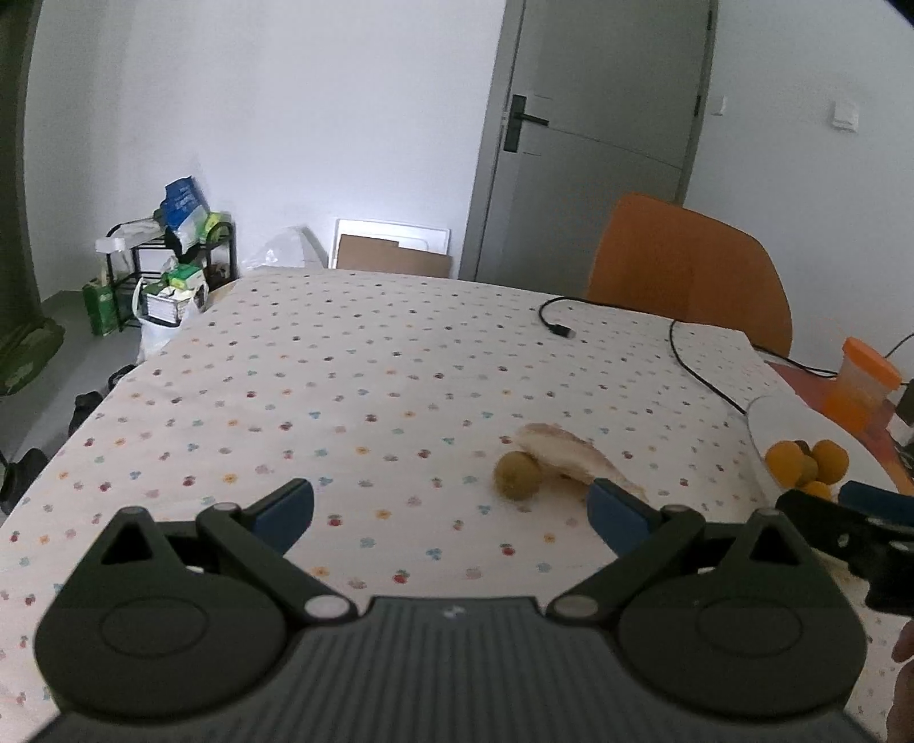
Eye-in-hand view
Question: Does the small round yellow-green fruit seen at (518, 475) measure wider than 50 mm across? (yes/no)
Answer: No

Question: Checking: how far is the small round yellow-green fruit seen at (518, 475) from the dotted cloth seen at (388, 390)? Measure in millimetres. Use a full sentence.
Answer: The distance separating the small round yellow-green fruit seen at (518, 475) and the dotted cloth seen at (388, 390) is roughly 123 mm.

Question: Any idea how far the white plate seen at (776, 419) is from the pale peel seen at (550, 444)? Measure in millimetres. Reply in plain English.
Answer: Straight-line distance, the white plate seen at (776, 419) to the pale peel seen at (550, 444): 250 mm.

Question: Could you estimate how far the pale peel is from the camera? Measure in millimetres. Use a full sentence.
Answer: Measured from the camera, the pale peel is 234 mm away.

